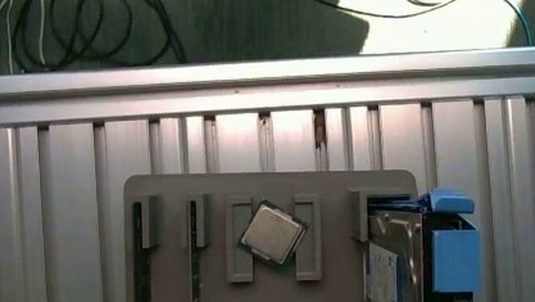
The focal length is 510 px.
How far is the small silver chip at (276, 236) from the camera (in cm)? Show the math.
True span ≈ 3.5 cm
Endpoints: (250, 222), (295, 247)
Span in pixels = √((295 - 250)² + (247 - 222)²) = 51 px
Depth = focal length × true span / span in pixels = 510 × 3.5 / 51 = 35.0 cm
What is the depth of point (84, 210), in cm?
36.4
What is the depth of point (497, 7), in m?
1.24
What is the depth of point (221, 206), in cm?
35.7
